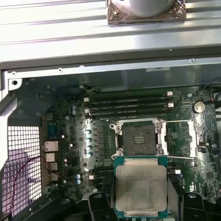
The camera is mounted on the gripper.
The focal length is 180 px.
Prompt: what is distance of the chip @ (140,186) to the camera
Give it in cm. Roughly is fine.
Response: 15 cm

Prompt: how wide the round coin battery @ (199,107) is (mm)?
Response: 24 mm

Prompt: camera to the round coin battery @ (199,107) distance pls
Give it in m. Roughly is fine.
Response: 0.33 m

